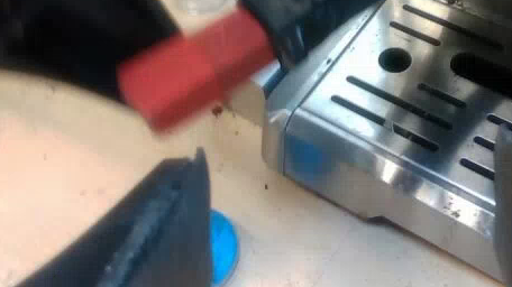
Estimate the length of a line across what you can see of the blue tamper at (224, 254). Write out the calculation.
True size ≈ 3.7 cm
Endpoints: (224, 214), (225, 283)
Apparent size = √((225 - 224)² + (283 - 214)²) = 69 px
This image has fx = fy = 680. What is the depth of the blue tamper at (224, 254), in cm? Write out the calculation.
Distance from the camera = focal length · true size / apparent size = 680 · 3.7 / 69 = 36.5 cm
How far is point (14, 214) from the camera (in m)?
0.397
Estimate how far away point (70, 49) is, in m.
0.226
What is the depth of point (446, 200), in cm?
33.4
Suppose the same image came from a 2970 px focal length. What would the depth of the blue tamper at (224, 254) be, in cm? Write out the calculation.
Distance from the camera = focal length · true size / apparent size = 2970 · 3.7 / 69 = 159.3 cm
